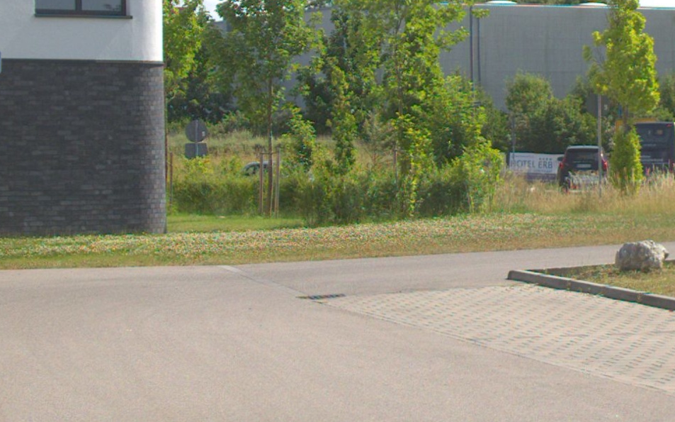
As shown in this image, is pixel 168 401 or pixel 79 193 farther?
pixel 79 193

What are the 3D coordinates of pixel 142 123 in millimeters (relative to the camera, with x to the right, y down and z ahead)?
(-3221, -1441, 40087)

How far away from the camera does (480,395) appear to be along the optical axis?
15250 mm

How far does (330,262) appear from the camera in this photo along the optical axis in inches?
1217

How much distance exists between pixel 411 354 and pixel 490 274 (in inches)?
396

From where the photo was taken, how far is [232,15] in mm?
49925

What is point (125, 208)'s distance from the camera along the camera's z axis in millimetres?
39918

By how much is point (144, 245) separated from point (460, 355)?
15688 millimetres

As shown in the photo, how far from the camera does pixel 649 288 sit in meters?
25.3

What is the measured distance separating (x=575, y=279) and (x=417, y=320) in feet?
13.4

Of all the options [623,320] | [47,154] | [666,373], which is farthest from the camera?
[47,154]

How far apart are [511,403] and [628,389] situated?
1.41 meters

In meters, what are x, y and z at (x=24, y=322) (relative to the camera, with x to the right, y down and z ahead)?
(-2.76, 0.97, 21.50)

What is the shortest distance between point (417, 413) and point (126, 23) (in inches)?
1047

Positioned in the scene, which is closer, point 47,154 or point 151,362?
point 151,362

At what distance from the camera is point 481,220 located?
38.5m

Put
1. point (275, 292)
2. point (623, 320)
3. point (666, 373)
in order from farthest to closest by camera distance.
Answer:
point (275, 292) > point (623, 320) > point (666, 373)

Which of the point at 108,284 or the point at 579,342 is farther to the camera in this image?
the point at 108,284

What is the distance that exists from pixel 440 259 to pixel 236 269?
2639mm

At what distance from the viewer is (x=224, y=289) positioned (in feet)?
87.7

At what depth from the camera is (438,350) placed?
18.7 metres

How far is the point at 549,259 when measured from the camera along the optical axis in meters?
30.4

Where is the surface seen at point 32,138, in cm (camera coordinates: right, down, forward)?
(-489, -115, 3906)
